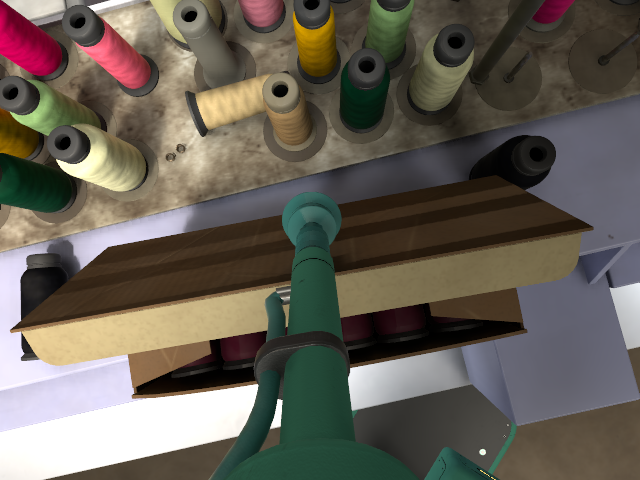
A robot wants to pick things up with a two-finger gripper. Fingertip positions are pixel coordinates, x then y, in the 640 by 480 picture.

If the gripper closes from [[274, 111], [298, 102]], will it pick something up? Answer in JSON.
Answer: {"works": false, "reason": "too_narrow"}

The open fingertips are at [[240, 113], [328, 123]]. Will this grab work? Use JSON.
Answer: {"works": true}

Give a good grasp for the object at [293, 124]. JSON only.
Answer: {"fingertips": [[256, 118], [316, 95]]}

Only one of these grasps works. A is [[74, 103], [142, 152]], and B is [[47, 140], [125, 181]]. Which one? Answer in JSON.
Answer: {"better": "B", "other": "slips"}

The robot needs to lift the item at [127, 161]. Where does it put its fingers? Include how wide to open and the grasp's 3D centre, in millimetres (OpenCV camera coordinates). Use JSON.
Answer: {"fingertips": [[74, 188], [106, 118]], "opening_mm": 72, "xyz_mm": [-216, -81, 392]}

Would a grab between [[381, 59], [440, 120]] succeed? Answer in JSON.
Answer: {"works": false, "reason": "misses"}

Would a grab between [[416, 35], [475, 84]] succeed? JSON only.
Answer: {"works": true}

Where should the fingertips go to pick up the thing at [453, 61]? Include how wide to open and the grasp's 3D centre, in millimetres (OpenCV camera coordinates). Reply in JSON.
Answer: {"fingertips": [[411, 47], [478, 78]], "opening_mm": 67, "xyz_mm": [113, -160, 378]}

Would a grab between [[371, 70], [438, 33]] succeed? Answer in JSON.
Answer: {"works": false, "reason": "finger_hits_object"}

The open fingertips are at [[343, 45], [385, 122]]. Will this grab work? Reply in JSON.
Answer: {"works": true}

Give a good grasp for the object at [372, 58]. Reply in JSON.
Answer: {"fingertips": [[328, 82], [400, 88]]}

